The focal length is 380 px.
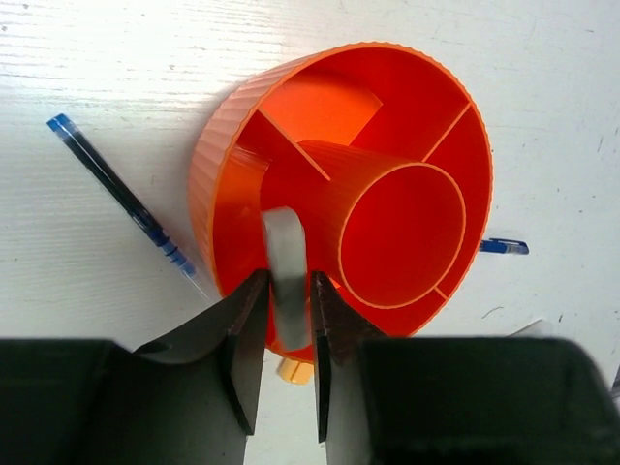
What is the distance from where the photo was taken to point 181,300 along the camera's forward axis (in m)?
0.249

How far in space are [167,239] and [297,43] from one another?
0.142 metres

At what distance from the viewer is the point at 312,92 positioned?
0.740 ft

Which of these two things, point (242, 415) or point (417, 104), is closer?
point (242, 415)

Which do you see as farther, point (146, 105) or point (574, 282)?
point (574, 282)

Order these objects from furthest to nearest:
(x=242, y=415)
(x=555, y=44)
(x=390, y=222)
(x=555, y=44)
(x=390, y=222)
(x=242, y=415)

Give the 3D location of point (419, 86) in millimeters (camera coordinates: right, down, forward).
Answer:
(57, -73, 185)

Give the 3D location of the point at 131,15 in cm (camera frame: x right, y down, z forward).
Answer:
(-8.7, -11.2, 19.1)

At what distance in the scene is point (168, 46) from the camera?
20.2cm

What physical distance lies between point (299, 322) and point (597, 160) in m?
0.392

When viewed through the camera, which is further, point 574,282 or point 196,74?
point 574,282

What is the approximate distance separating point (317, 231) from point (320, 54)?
0.067m

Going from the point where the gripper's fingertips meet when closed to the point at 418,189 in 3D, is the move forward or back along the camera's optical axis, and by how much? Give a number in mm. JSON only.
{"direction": "forward", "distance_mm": 26}

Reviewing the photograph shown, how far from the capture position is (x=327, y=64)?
20.0cm

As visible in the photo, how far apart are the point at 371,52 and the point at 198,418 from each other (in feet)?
0.501

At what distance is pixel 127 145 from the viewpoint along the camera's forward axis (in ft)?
0.684

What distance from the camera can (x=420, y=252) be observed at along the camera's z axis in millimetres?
179

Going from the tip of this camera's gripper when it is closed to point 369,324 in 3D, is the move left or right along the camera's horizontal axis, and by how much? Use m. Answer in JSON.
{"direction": "right", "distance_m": 0.021}

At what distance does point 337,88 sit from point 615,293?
482 mm

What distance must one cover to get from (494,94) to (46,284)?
0.342m

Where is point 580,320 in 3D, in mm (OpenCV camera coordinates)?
(344, 104, 465)

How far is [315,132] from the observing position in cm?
23.6

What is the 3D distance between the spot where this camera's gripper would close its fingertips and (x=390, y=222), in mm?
72

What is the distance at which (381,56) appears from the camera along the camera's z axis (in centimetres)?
16.8

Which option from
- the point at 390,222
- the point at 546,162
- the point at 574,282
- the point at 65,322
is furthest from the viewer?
the point at 574,282

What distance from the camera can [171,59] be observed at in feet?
0.670

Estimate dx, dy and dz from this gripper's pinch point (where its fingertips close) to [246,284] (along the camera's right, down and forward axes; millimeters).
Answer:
(-13, -1, -24)
